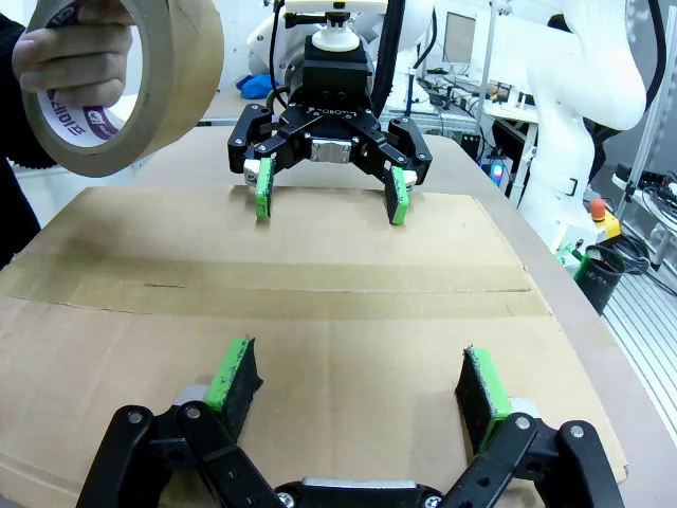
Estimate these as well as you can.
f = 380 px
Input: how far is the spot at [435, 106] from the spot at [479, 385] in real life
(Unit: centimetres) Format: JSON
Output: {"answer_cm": 167.6}
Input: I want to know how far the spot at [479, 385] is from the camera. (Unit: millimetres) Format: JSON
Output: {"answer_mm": 117}
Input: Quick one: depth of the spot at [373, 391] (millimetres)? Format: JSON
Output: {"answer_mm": 140}
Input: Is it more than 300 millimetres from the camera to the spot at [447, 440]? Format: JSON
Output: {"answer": false}
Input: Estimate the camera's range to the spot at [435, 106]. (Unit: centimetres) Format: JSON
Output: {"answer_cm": 158.0}
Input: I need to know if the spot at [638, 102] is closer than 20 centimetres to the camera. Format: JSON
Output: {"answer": false}
